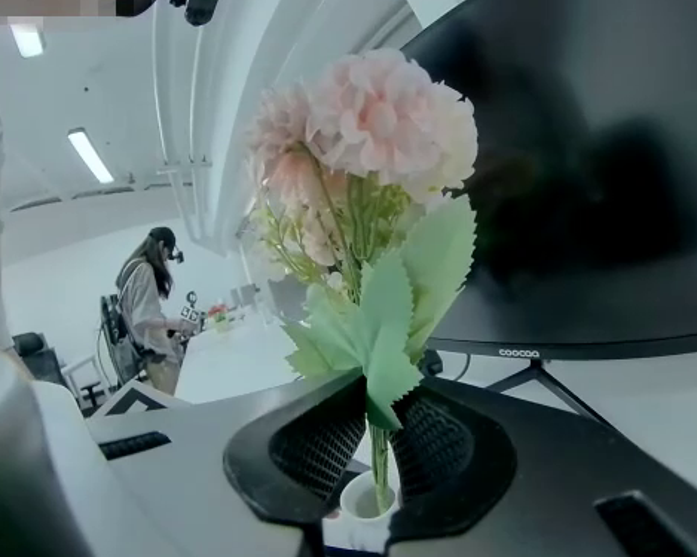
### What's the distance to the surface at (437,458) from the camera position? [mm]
67

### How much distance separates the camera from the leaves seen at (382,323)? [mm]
86

